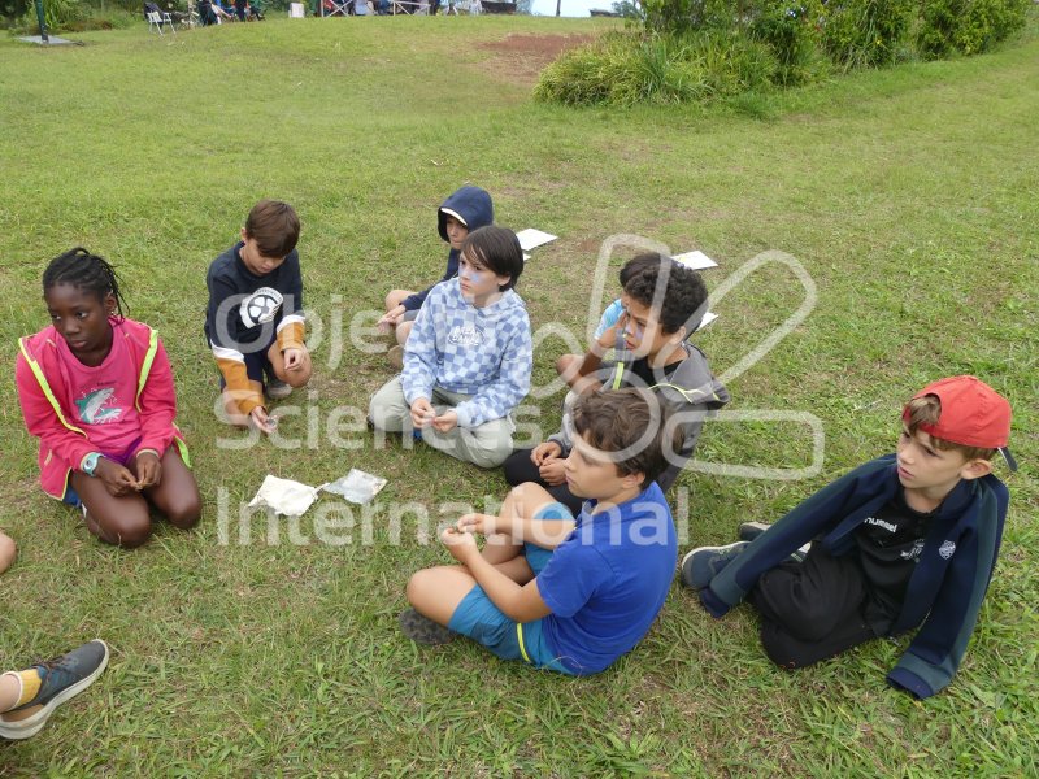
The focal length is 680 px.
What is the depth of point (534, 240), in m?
5.371
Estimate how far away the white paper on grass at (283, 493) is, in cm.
285.0
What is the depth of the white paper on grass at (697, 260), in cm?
513.7
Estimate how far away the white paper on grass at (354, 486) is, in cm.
294.3
